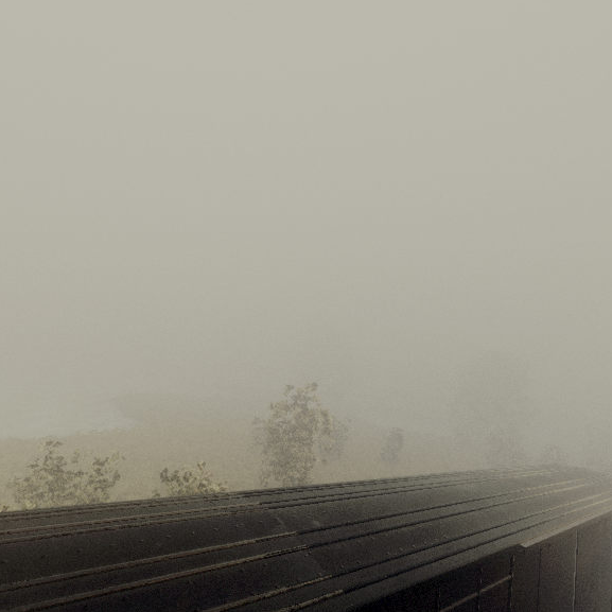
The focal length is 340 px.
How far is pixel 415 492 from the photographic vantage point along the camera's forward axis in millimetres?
8085

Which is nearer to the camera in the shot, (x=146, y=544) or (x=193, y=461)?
(x=146, y=544)

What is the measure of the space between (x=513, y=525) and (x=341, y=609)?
5.68 metres

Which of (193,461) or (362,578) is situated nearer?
(362,578)

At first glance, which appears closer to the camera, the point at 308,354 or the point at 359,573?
the point at 359,573

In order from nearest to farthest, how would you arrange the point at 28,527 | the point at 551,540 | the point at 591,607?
the point at 28,527 < the point at 551,540 < the point at 591,607

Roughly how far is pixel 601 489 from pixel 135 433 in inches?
1140

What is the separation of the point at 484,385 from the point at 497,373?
343 centimetres

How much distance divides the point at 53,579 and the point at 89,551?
21.1 inches

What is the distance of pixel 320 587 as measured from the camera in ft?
13.9

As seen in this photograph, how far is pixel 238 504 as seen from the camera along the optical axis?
19.1ft

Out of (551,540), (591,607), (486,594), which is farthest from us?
(591,607)

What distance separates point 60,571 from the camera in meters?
3.51

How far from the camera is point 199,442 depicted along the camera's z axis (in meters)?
28.0

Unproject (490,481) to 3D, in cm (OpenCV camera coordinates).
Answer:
(574, 551, 1052)

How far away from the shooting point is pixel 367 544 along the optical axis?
5.36 m

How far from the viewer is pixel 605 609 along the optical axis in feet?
34.2

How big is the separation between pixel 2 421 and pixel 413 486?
32.9 m

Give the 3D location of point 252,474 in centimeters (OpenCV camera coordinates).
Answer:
(-366, 1175, 2322)
